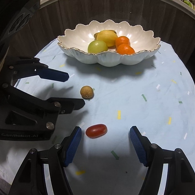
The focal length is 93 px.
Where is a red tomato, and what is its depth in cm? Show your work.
Location: (96, 130)
Opposite edges: (85, 133), (107, 128)
Apparent size = √((107 − 85)² + (133 − 128)²) = 23 px
True size ≈ 3.1 cm
Distance from the camera = focal length × true size / apparent size = 93 × 3.1 / 23 = 12.5 cm
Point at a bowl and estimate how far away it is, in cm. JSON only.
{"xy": [108, 60], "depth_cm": 14.7}
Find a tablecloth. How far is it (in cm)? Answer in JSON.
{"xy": [156, 93], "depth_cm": 16.5}
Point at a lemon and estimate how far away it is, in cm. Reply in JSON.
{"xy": [107, 38], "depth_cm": 20.2}
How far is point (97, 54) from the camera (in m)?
0.135
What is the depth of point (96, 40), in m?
0.177
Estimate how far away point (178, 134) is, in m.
0.121
